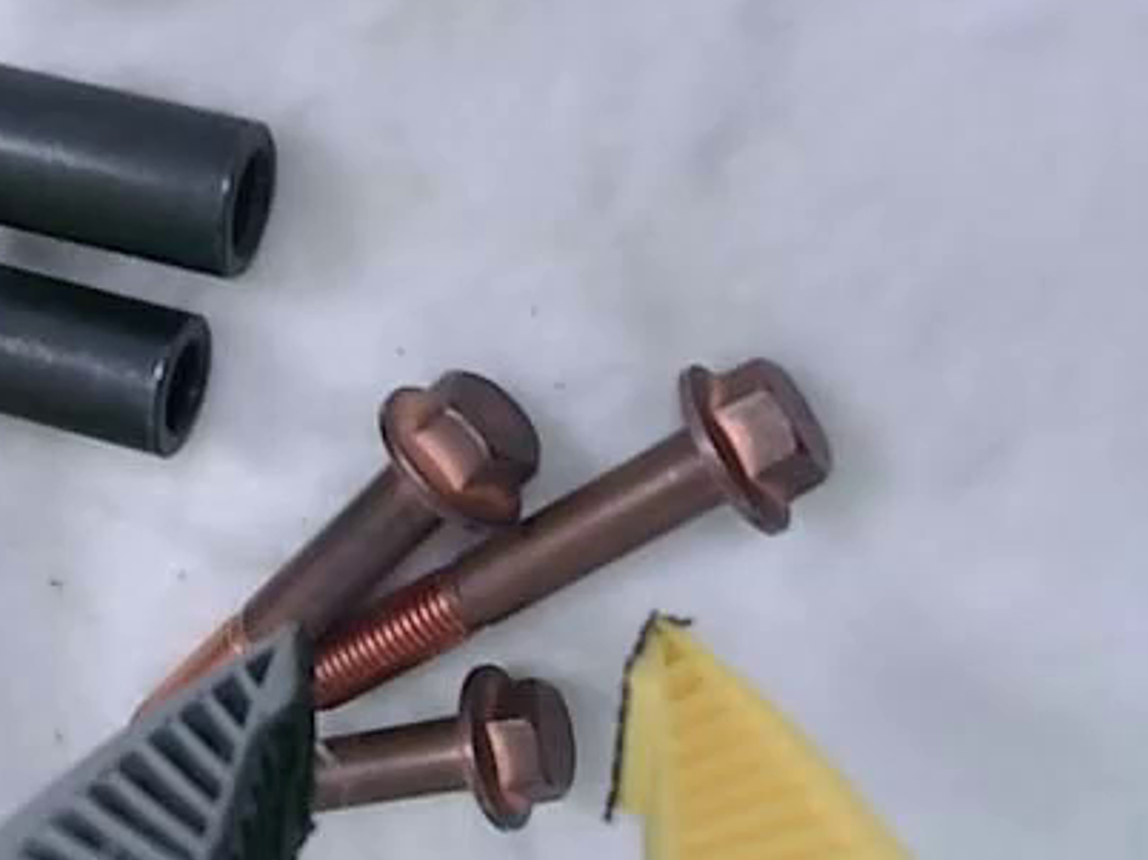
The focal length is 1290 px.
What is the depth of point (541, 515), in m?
0.168
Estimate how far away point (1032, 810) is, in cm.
17.7
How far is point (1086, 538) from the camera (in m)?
0.162
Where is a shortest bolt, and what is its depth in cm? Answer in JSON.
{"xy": [504, 750], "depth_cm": 17.3}
